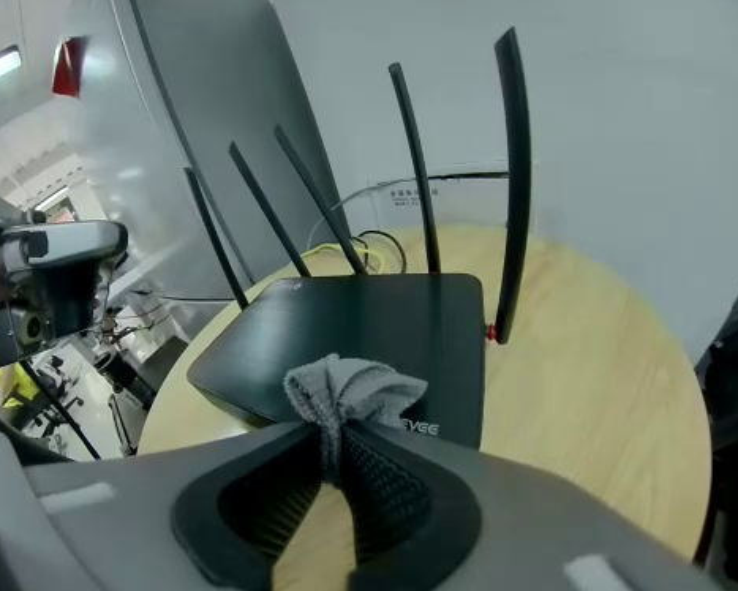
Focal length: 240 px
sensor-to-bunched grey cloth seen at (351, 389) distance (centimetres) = 10
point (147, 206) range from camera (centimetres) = 37
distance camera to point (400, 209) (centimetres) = 49
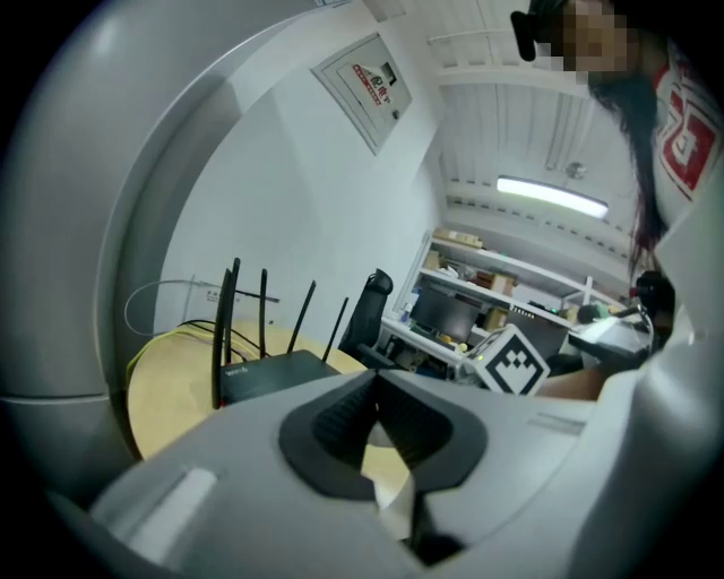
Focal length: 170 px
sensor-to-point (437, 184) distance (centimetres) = 176
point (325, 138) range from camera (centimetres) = 49
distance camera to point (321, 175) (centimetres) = 54
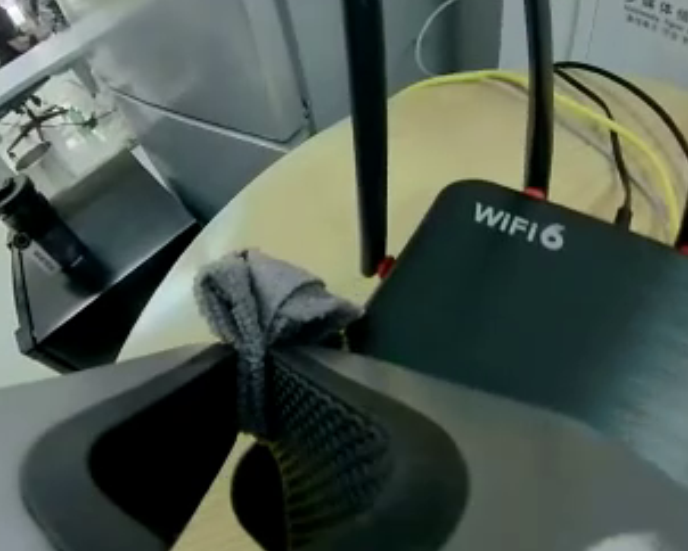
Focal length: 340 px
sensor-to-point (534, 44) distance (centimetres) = 11
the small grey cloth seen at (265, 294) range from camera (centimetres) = 11
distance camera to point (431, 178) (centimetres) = 23
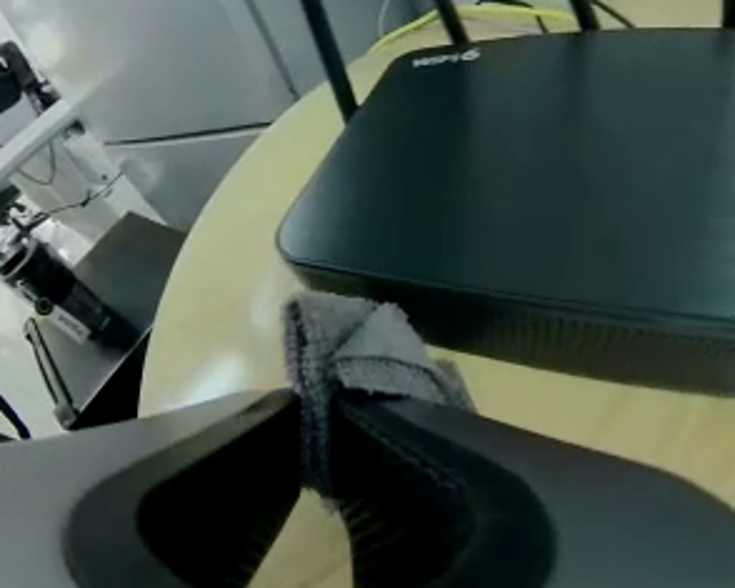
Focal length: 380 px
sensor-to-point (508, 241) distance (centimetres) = 11
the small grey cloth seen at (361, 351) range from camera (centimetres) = 11
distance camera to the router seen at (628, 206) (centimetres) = 10
